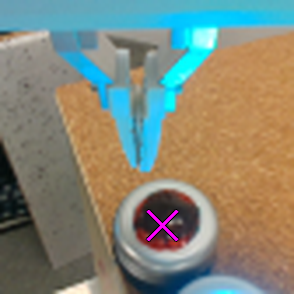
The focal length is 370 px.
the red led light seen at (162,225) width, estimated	3.7cm
